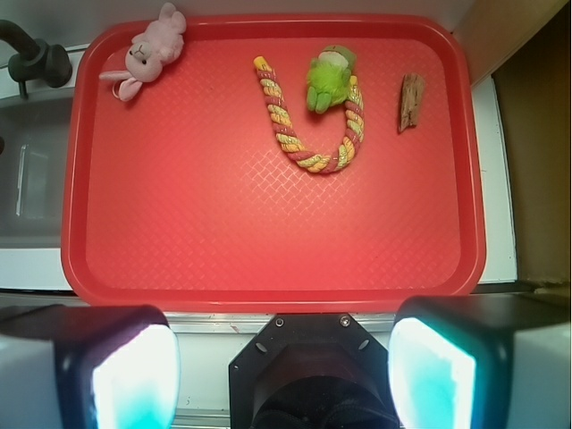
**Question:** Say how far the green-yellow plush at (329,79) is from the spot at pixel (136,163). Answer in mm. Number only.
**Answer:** 191

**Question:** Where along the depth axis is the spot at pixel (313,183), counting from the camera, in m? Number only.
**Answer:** 0.270

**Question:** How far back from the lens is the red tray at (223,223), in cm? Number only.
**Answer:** 26.7

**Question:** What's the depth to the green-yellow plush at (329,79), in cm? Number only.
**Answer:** 24.8

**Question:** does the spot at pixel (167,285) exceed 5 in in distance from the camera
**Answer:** yep

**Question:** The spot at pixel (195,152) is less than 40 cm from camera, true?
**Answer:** yep

